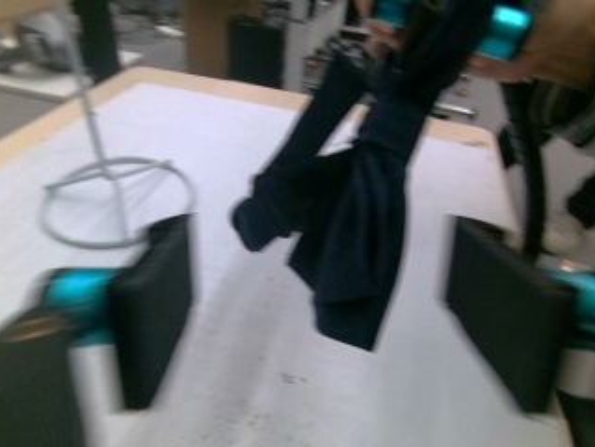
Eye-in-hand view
[INFO] the cloth seen at (352,231) depth value: 11.7 cm.
[INFO] Euclidean distance pixel (229,38) to the cloth seen at (352,231): 213.7 cm.
[INFO] lens-to-pixel (30,131) distance: 49.0 cm.
[INFO] pixel (292,97) distance to camera: 61.9 cm.
[INFO] farther item, pixel (30,21) vs pixel (142,274): Pixel (30,21).
[INFO] depth to pixel (88,224): 34.5 cm.
[INFO] Distance (pixel (142,274), pixel (30,21)): 258.7 cm.
[INFO] depth order pixel (233,405) vs pixel (229,38) - farther: Pixel (229,38).
